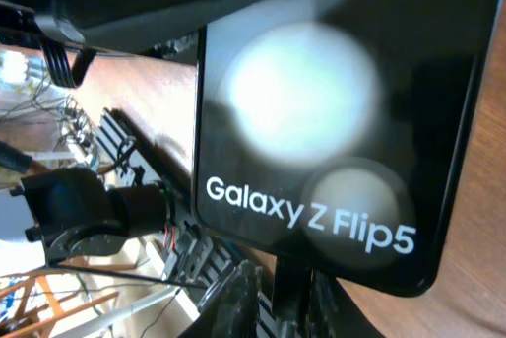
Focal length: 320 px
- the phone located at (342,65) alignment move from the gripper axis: right: 1.3 centimeters / up: 6.0 centimeters
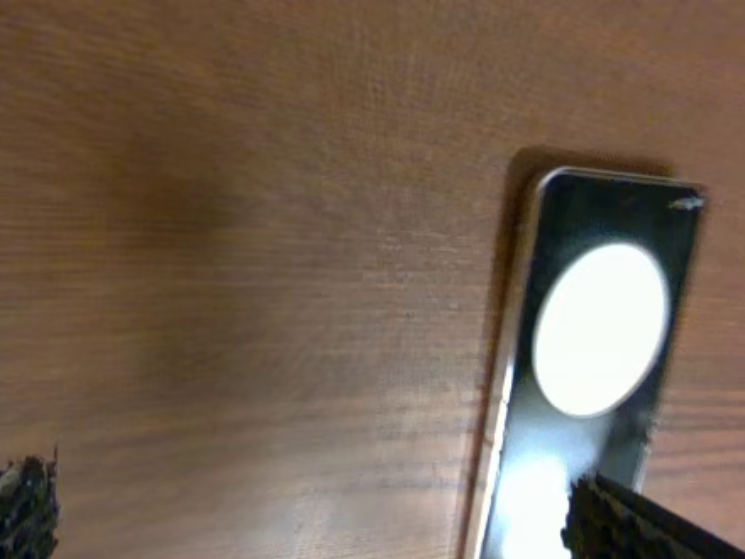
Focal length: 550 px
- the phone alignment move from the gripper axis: right: 8.6 centimeters / up: 1.9 centimeters
